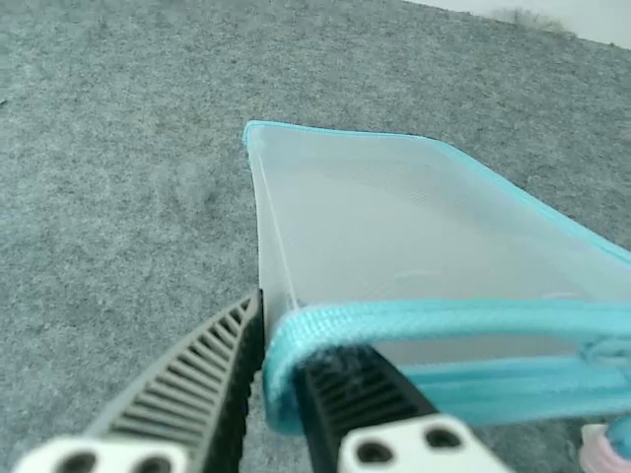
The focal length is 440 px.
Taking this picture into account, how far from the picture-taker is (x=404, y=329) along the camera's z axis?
0.343 feet

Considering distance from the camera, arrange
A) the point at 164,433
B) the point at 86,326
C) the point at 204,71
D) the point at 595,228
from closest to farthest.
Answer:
the point at 164,433 → the point at 86,326 → the point at 595,228 → the point at 204,71

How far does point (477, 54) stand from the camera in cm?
33.4

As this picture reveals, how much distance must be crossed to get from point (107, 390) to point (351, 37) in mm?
283

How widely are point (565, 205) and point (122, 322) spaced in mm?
253

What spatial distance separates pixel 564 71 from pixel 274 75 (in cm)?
21.4

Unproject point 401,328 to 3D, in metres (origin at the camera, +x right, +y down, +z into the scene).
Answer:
(0.021, 0.021, 0.105)

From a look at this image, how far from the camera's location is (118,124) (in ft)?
0.89

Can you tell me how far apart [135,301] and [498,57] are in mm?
302

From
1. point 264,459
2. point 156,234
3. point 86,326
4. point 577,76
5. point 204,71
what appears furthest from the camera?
point 577,76

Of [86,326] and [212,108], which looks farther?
[212,108]

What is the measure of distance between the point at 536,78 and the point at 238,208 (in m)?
0.24

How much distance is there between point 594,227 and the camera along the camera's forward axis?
26.1 cm

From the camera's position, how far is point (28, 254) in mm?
222

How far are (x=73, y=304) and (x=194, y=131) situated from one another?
12.2 cm

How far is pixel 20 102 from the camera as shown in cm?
27.3

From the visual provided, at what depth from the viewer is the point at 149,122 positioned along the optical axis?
10.83 inches

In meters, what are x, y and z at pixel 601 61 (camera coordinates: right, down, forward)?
(0.220, -0.134, 0.340)

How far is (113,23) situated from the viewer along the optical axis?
1.050 ft

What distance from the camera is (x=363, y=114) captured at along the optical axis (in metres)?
0.29

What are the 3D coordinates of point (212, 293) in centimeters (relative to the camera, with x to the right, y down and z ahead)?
(-5.0, 2.8, 22.0)

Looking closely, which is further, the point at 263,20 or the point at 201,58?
the point at 263,20
